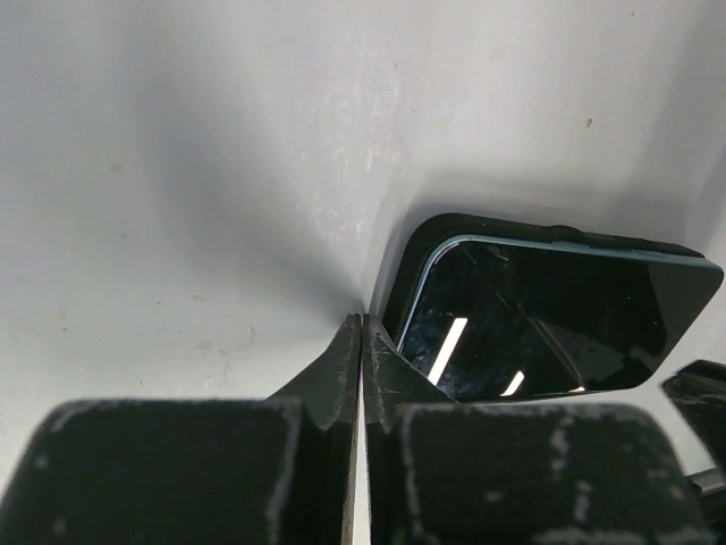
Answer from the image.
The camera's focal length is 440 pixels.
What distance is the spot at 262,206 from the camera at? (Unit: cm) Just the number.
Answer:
12.2
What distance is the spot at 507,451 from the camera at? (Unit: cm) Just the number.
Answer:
3.1
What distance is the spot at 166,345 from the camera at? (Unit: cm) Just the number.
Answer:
13.0
